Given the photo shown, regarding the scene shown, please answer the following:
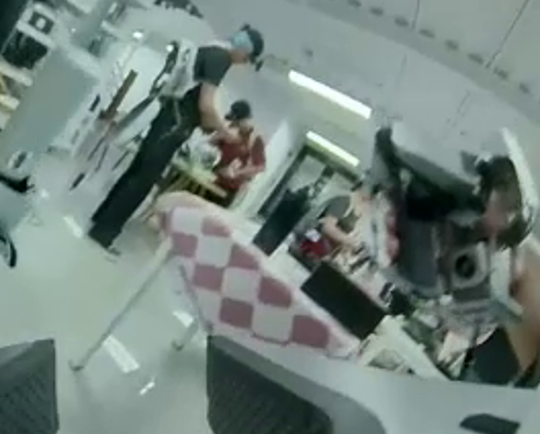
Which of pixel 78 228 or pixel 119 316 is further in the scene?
pixel 78 228

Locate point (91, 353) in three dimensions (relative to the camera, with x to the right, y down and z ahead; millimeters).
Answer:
(-596, 518, 943)

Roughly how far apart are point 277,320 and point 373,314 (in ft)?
0.81

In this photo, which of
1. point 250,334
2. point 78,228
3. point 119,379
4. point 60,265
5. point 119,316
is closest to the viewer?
point 250,334

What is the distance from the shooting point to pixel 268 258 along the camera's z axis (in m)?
0.86

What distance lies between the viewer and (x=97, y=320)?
50.19 inches

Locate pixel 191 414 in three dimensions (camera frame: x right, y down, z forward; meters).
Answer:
(-0.280, 0.889, 1.260)

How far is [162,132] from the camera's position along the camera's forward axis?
5.974ft

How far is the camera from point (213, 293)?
0.78m

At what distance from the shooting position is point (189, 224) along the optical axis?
834 mm

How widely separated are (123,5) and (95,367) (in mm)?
3508

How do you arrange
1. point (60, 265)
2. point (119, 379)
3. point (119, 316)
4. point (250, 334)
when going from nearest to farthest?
point (250, 334), point (119, 316), point (119, 379), point (60, 265)

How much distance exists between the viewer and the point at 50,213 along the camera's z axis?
5.619 ft

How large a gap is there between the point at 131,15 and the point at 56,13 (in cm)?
104.8

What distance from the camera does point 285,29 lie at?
12.223 feet

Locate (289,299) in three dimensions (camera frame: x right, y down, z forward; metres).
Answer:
(0.049, 0.189, 0.744)

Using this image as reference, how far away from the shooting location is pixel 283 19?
3.49m

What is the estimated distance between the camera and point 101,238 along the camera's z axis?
181.7 cm

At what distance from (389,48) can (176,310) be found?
3141 mm

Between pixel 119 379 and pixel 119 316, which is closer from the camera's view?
pixel 119 316

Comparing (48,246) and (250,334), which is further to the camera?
(48,246)

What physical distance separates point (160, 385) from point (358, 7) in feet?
11.31

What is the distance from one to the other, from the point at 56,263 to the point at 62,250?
153 mm
